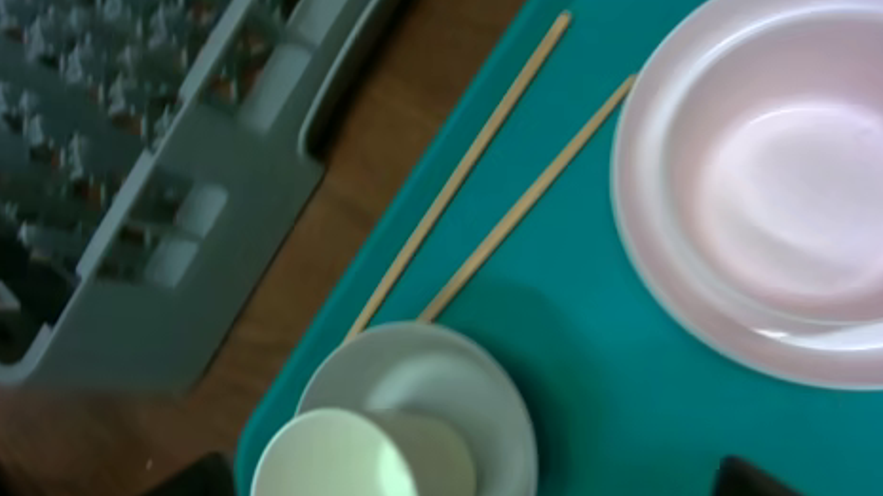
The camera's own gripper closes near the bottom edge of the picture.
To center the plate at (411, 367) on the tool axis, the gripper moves 3.2 cm to the left and 10.6 cm down.
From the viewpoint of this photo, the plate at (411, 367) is 31.1 cm away.
